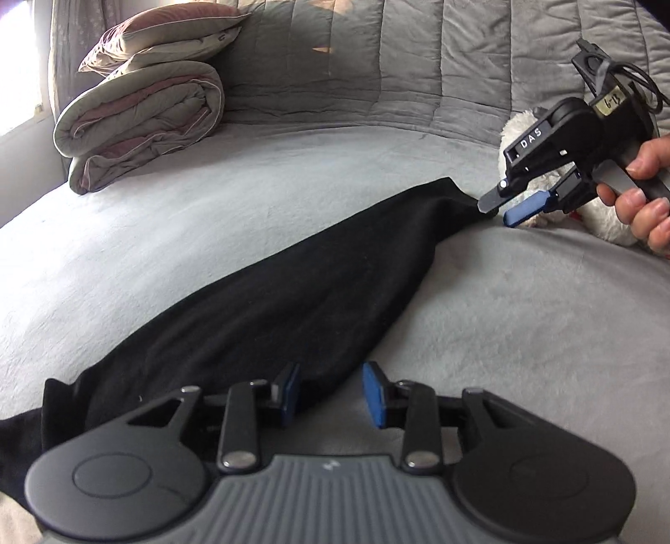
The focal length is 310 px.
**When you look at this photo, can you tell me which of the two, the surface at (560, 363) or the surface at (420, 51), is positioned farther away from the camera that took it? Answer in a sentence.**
That would be the surface at (420, 51).

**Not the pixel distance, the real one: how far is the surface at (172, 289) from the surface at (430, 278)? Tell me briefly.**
roughly 211 mm

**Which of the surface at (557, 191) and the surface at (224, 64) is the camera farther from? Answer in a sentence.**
That would be the surface at (224, 64).

